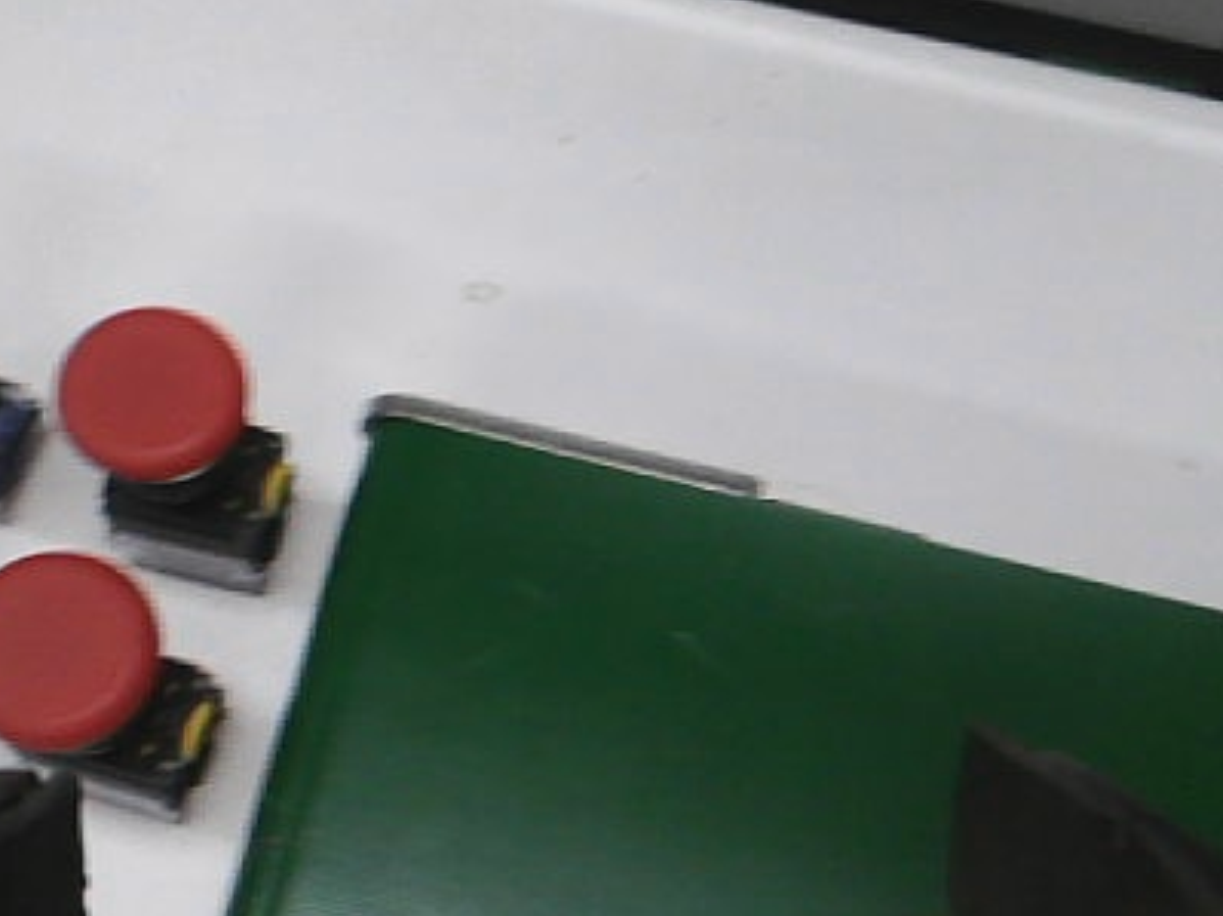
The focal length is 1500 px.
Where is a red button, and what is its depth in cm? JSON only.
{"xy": [151, 381], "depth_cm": 29.2}
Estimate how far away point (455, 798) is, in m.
0.268
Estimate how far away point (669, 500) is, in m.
0.291
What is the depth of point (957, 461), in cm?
37.1
